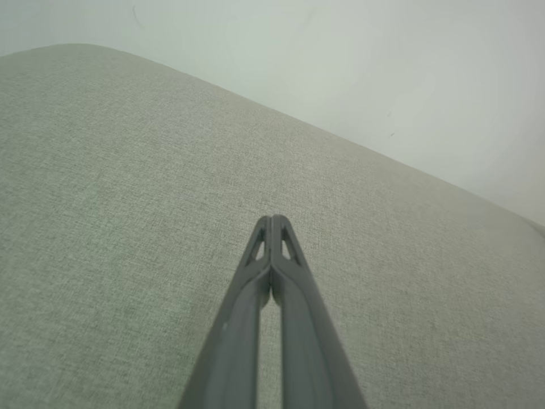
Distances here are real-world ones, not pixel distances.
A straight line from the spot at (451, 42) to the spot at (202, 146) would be 546 mm long.
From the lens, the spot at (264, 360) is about 153 mm away.
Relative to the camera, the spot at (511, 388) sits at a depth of 194 mm.
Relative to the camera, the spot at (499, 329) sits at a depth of 230 mm.
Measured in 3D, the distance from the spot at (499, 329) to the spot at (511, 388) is 51 mm.
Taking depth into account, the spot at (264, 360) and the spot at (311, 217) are 129 mm apart.
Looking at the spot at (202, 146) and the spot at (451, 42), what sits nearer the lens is the spot at (202, 146).
